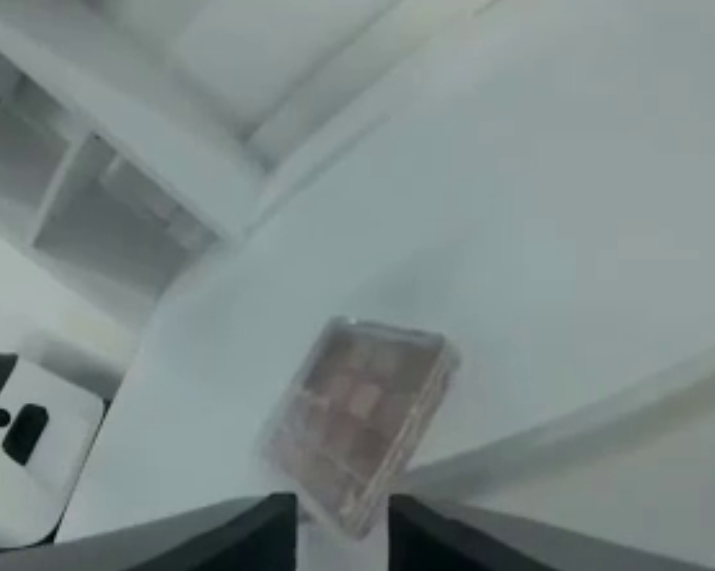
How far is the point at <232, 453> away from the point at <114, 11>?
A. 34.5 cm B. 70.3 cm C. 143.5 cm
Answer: B. 70.3 cm
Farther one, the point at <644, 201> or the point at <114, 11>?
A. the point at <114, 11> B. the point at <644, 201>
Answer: A. the point at <114, 11>
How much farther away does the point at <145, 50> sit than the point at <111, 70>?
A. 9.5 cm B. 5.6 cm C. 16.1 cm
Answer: A. 9.5 cm
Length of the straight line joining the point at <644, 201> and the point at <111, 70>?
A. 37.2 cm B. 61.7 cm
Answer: B. 61.7 cm
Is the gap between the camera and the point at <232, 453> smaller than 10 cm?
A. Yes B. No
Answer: B. No
